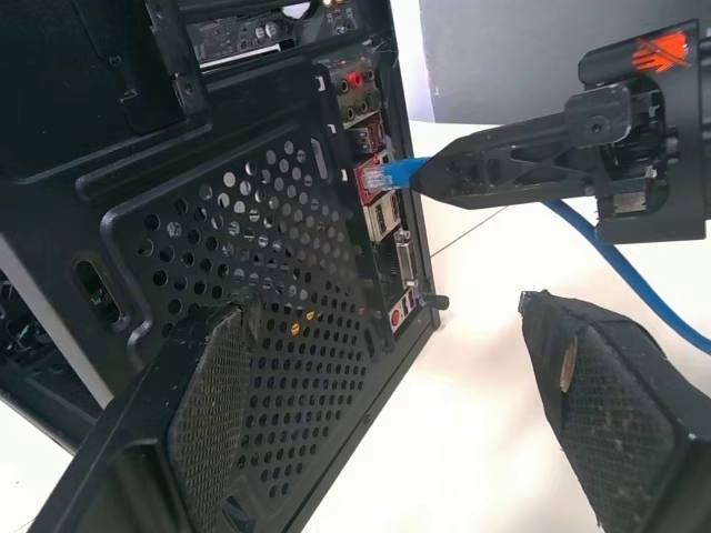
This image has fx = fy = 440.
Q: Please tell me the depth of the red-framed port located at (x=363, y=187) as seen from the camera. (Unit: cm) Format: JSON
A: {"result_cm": 21.3}
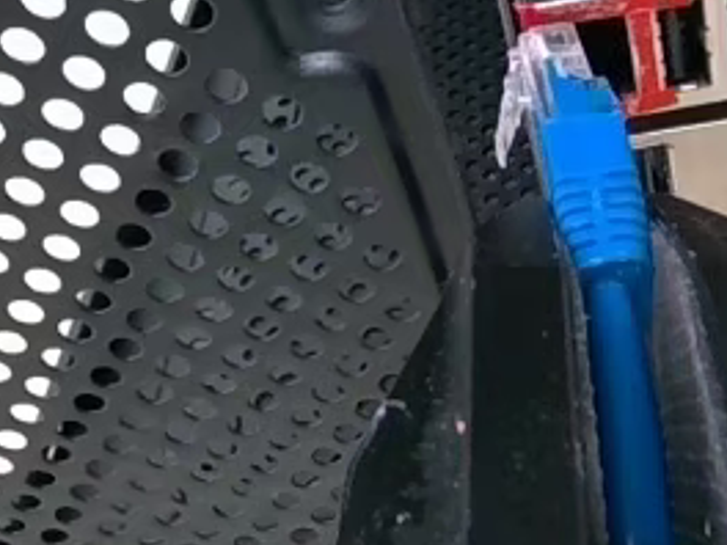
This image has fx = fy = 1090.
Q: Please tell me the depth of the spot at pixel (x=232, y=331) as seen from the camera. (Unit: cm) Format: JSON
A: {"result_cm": 16.4}
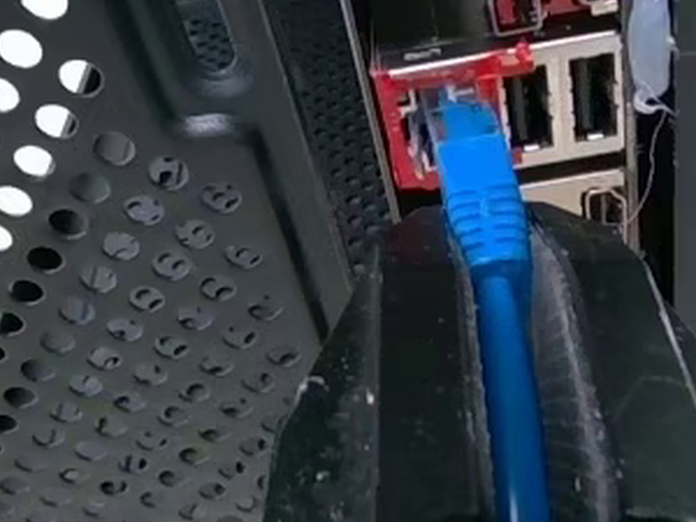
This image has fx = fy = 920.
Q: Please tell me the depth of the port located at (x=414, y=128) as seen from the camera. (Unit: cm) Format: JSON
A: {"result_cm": 12.4}
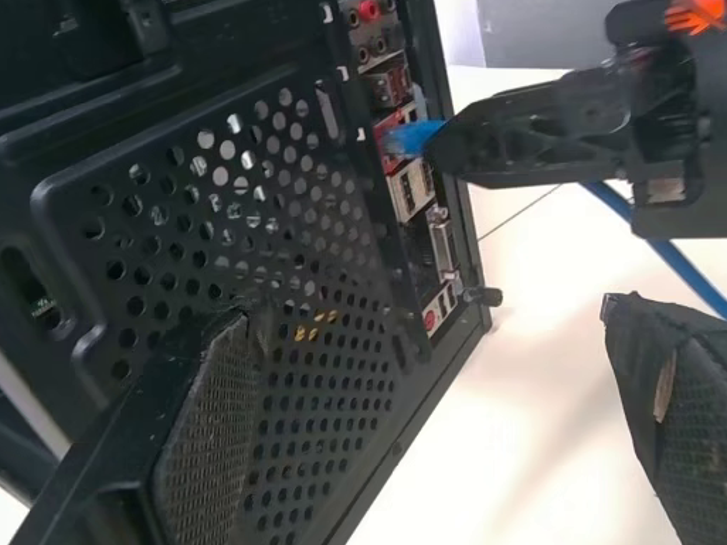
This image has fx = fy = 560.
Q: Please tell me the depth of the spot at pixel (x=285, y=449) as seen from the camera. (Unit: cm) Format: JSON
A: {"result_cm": 17.9}
